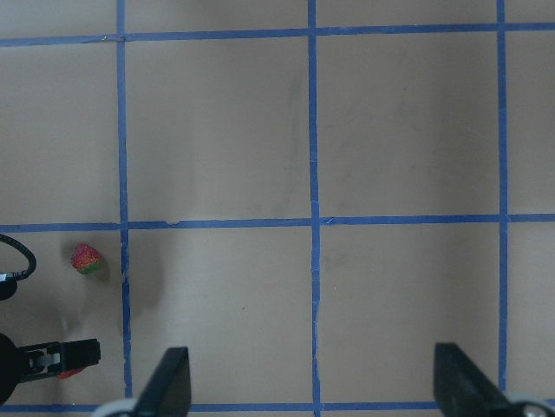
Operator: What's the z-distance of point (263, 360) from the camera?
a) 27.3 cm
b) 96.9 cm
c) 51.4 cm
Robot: c
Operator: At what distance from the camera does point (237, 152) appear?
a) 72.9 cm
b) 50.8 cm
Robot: b
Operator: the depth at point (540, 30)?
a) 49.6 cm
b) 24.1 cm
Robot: a
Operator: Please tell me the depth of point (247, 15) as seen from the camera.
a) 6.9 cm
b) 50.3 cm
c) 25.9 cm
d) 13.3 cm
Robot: b
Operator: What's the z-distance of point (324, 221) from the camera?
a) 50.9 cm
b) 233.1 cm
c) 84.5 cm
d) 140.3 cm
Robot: a
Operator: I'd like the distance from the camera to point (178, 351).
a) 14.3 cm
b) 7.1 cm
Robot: a
